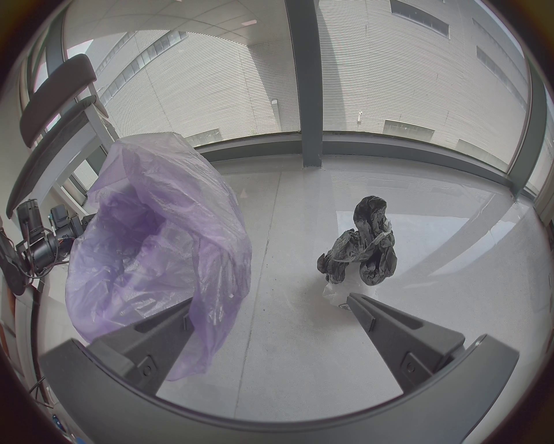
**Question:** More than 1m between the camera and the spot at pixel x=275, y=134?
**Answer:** no

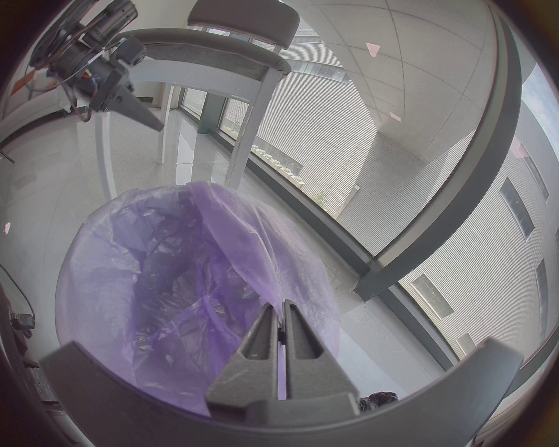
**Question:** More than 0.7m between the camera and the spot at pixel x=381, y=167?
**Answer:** no

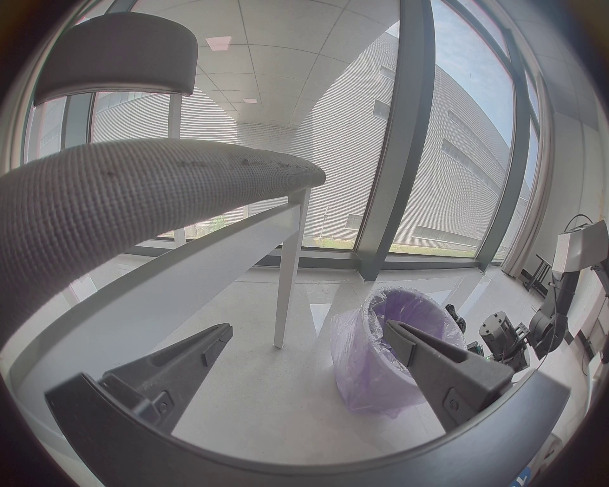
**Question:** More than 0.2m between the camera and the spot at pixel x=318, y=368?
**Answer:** yes

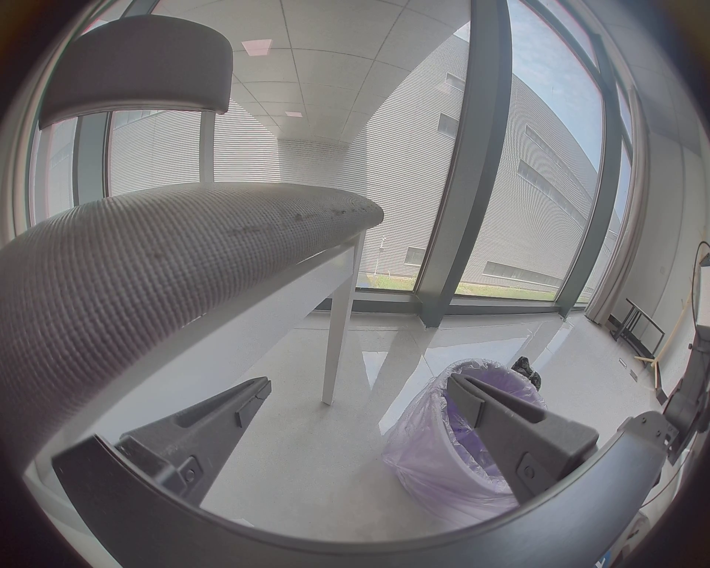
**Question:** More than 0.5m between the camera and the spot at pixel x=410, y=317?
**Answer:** yes

